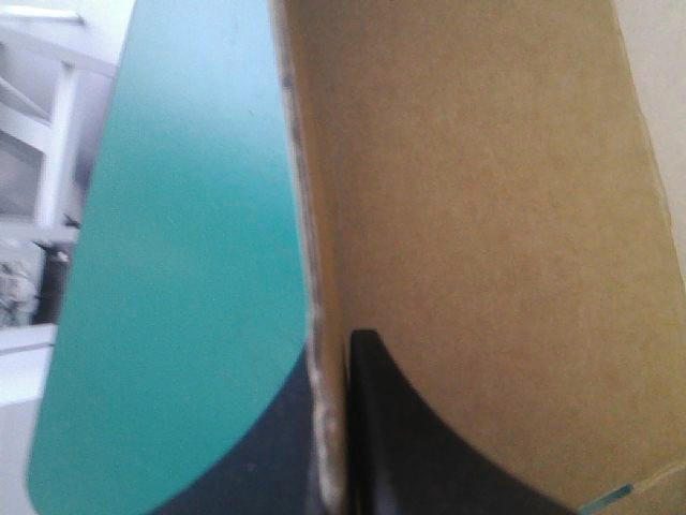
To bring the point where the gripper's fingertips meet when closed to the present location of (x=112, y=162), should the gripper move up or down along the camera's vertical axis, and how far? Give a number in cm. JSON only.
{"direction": "up", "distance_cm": 9.9}

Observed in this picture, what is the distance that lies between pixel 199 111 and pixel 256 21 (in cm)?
8.9

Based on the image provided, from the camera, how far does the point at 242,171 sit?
41.9 cm

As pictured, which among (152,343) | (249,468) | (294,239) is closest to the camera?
(249,468)

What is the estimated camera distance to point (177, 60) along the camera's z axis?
1.537ft

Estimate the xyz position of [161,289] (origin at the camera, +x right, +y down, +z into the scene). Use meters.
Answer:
(-0.159, 0.052, 0.476)

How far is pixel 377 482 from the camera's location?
0.066 meters

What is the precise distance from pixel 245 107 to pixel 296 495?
385 mm

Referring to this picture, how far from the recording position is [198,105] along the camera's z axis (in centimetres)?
45.1

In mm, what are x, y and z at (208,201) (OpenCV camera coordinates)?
(-108, -25, 442)

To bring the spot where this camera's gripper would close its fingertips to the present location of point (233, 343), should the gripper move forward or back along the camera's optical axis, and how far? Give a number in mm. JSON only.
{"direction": "forward", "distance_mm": 301}

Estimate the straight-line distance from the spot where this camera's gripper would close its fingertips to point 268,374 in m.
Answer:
0.294

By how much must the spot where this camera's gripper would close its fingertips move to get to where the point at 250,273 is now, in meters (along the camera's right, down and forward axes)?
(-0.070, 0.001, 0.292)

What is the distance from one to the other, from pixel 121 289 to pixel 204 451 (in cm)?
17.5

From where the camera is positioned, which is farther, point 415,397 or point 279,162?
point 279,162

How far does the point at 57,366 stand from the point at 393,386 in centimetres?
59.2

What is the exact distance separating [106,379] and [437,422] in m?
0.517

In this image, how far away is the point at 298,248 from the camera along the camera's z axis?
0.383 meters

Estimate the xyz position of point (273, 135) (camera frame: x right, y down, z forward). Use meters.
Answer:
(-0.049, -0.072, 0.400)

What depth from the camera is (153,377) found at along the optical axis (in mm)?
479

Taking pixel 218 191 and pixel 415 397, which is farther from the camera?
pixel 218 191

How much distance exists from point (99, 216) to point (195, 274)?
0.158 m

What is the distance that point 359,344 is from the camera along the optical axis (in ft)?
0.349

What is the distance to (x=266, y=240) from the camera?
403 millimetres

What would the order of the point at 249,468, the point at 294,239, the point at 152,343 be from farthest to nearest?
the point at 152,343
the point at 294,239
the point at 249,468

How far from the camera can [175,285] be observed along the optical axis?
46.4cm
